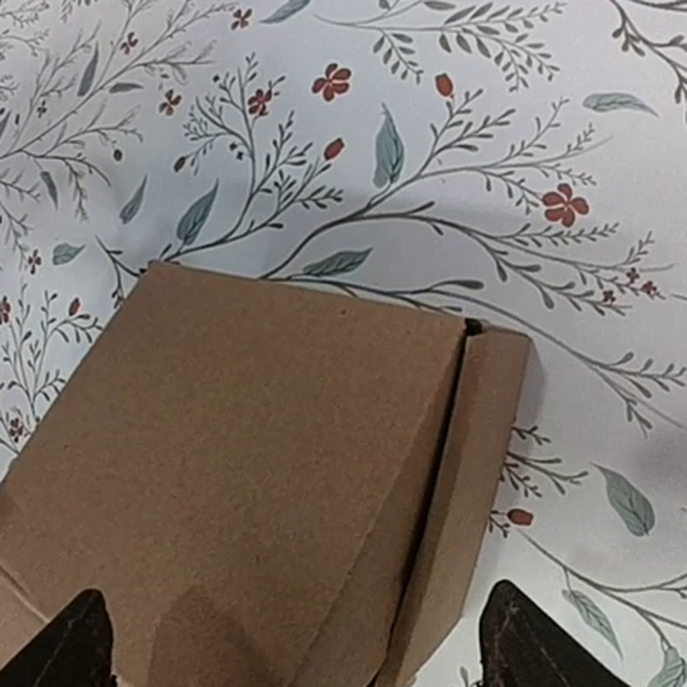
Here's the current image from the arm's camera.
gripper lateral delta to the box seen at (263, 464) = left by 0.006 metres
